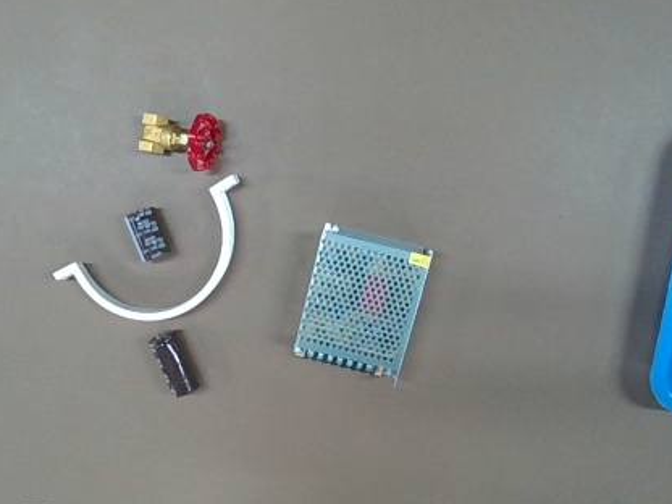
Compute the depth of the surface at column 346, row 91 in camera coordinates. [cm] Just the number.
59.1

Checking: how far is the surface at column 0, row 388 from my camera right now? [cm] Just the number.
60.4

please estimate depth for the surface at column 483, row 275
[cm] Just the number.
60.9

